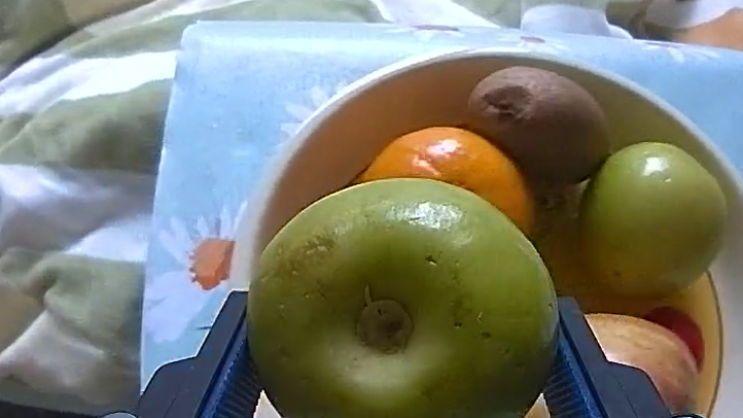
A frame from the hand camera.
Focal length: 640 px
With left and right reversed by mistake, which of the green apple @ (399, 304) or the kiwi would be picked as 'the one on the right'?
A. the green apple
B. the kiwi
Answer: A
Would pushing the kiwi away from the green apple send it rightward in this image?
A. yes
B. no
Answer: A
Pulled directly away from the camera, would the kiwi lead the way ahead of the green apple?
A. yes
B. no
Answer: A
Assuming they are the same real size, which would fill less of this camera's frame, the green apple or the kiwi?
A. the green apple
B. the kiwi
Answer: B
